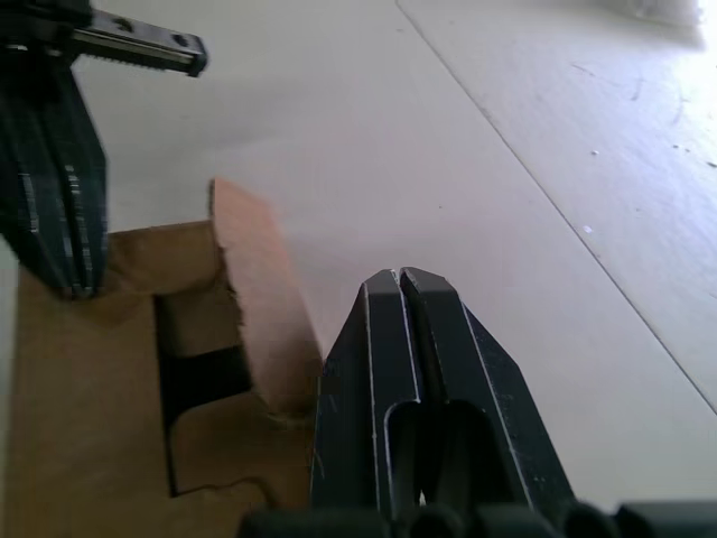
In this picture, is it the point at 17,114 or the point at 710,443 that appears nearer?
the point at 17,114

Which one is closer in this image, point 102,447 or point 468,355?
point 468,355

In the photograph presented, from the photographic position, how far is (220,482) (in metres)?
0.09

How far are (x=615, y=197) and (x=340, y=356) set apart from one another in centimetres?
25.8

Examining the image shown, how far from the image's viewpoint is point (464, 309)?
73 millimetres

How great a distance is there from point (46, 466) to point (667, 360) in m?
0.25

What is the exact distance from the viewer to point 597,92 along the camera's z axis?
311mm

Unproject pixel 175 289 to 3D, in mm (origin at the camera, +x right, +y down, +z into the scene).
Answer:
(-50, 6, 122)

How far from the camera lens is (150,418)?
0.10 metres

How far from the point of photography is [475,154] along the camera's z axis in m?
0.26

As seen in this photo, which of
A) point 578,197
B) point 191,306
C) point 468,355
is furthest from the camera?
point 578,197

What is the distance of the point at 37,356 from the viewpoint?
0.11 metres

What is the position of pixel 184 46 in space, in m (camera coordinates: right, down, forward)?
(-0.058, -0.075, 0.149)

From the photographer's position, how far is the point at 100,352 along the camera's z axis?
0.11 meters

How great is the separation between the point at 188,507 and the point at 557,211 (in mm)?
234

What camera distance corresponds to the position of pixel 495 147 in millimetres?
268

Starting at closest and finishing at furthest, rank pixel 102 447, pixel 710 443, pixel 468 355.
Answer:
1. pixel 468 355
2. pixel 102 447
3. pixel 710 443

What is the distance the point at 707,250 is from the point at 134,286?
11.57 inches

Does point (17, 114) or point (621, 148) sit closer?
point (17, 114)

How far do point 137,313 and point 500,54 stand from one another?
30.8 centimetres

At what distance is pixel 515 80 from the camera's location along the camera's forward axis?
0.30 m

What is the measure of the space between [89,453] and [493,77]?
311 millimetres

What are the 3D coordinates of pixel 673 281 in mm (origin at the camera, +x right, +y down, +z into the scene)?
(173, 7, 236)
